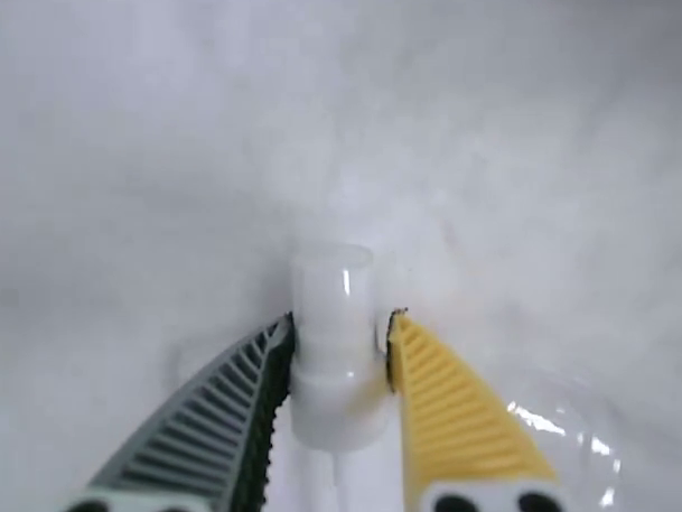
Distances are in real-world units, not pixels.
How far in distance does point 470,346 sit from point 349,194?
5.1 cm

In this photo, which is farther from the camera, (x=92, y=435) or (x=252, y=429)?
(x=92, y=435)

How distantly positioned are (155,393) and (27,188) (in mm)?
61

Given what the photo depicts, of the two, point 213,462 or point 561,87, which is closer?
point 213,462

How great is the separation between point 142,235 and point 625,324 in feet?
0.401

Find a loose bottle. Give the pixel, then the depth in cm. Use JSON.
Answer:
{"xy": [570, 438], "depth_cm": 13.9}

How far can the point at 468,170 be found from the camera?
0.117 metres

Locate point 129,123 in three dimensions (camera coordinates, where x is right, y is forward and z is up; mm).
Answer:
(-48, 115, 30)

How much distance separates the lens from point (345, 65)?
11.0 centimetres

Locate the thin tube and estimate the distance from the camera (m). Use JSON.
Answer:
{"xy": [338, 482], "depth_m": 0.146}

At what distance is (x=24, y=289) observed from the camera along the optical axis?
0.422 ft

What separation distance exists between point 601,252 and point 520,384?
4.0cm

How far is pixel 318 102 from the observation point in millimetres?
113

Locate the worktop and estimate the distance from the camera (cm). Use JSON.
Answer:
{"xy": [151, 119], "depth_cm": 11.5}

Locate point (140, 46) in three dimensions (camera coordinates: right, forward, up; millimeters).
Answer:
(-43, 110, 45)

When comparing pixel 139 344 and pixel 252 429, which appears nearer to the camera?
pixel 252 429

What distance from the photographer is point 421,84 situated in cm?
11.1

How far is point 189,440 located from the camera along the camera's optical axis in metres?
0.089

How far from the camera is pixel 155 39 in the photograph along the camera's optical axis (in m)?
0.109

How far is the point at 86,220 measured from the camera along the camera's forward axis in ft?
0.402
